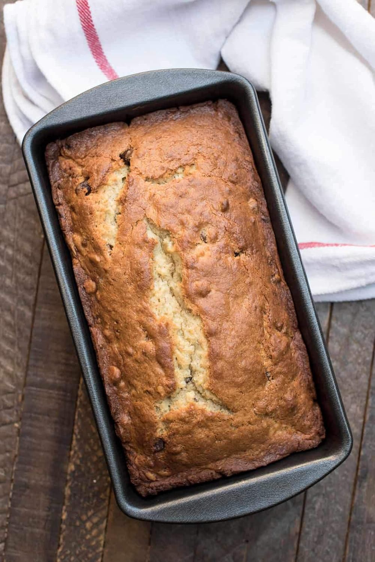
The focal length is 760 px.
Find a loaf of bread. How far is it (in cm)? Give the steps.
Pixel: (184, 294)
Opposite edges: (139, 117), (232, 474)
Apparent size = sqrt((232 - 139)**2 + (474 - 117)**2) = 369 px
Physical size ~ 21.9 cm
Distance from the camera = focal length * physical size / apparent size = 760 * 21.9 / 369 = 45.1 cm
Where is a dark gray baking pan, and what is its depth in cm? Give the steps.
Pixel: (329, 399)
Opposite edges: (130, 76), (252, 511)
Apparent size = sqrt((252 - 130)**2 + (511 - 76)**2) = 452 px
Physical size ~ 26.8 cm
Distance from the camera = focal length * physical size / apparent size = 760 * 26.8 / 452 = 45.1 cm
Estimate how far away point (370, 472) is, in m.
0.526
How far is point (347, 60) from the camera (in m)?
0.507
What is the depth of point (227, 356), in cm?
44.2
